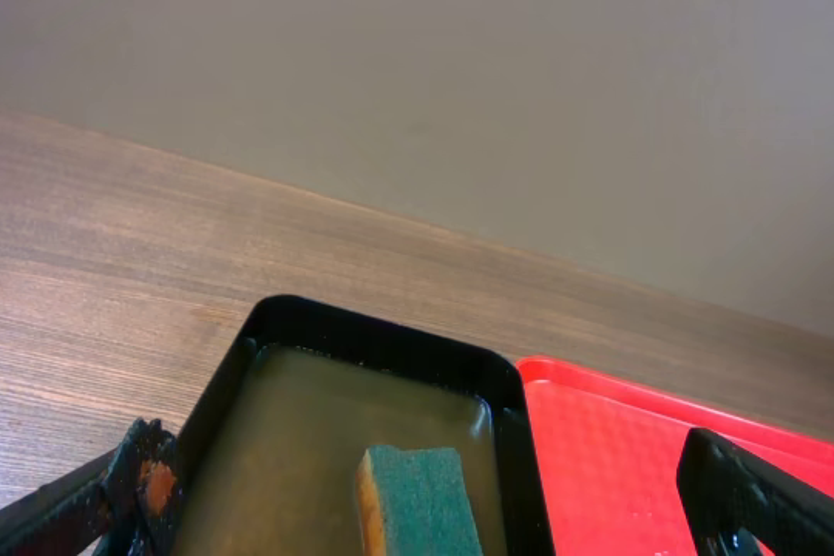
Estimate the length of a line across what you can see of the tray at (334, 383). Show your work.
Real span ≈ 19.8 cm
Edge pixels: (185, 425), (529, 426)
Span in pixels = √((529 - 185)² + (426 - 425)²) = 344 px
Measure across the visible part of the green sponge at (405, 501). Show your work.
Real span ≈ 5.6 cm
Edge pixels: (359, 501), (468, 501)
Span in pixels = 468 - 359 = 109 px
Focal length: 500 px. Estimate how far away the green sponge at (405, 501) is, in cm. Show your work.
Distance = focal length × real span / span in pixels = 500 × 5.6 / 109 = 25.7 cm
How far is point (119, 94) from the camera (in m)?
0.535
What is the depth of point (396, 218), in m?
0.611
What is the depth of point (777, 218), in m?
0.649
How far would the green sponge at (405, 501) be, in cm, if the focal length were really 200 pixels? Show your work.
Distance = focal length × real span / span in pixels = 200 × 5.6 / 109 = 10.3 cm
